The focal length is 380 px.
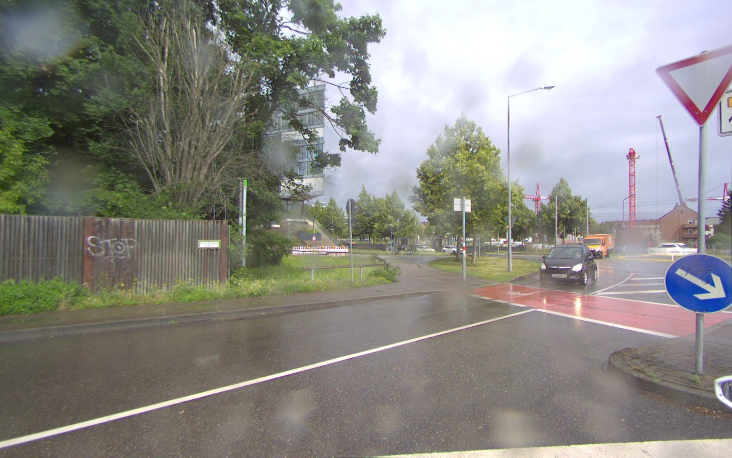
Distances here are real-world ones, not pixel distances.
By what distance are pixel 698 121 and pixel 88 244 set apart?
38.0 feet

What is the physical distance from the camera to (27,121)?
1066 centimetres

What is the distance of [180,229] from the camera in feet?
33.5

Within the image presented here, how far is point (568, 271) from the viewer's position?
593 inches

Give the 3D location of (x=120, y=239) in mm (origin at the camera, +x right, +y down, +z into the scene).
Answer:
(-6237, 190, 9425)

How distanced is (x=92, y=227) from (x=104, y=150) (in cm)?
472

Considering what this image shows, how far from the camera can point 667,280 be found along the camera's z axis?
4.05 m

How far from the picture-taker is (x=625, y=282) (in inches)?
165

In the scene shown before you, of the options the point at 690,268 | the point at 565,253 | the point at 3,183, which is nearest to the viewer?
the point at 690,268

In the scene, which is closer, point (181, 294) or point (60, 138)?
point (181, 294)

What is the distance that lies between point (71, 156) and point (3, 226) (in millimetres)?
5985

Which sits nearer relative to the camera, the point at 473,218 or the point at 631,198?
the point at 631,198

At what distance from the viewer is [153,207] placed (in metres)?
10.4

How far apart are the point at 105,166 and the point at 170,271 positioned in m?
4.78

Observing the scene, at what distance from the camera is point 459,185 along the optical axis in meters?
27.5

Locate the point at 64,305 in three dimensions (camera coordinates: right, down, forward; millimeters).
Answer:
(-6736, 1556, 8304)

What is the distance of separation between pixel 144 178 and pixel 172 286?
16.2 ft

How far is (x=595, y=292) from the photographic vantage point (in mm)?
4337

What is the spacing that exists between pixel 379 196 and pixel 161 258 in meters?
70.3

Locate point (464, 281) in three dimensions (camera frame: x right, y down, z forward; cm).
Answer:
(395, 196, 1558)

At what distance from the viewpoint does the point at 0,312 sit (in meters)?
7.60

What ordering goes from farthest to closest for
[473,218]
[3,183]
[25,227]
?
[473,218] → [3,183] → [25,227]

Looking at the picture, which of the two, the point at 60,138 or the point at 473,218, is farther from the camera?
the point at 473,218
